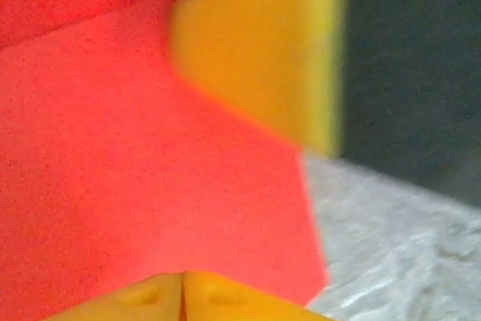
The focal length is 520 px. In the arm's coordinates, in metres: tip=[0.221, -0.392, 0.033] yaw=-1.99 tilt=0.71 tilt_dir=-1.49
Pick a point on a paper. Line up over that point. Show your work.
Paper: at (75, 170)
Spot straight below the gripper: (123, 261)
Offset right in the image ~ -0.011 m
Offset up in the image ~ 0.022 m
Image right, in the arm's axes = (cos(yaw), sin(yaw)) = (cos(-1.99), sin(-1.99)) = (-0.407, -0.913)
Image up, in the arm's axes = (-sin(yaw), cos(yaw)) = (0.913, -0.407)
Move = offset right * image right + offset up * image up = -0.011 * (-0.407, -0.913) + 0.022 * (0.913, -0.407) = (0.025, 0.001) m
New position = tip + move = (0.221, -0.392) + (0.025, 0.001) = (0.246, -0.391) m
Length of the move = sqrt(0.025**2 + 0.001**2) = 0.025 m
Lined up before moving (within 0.02 m)? 0.025 >= 0.02, so no
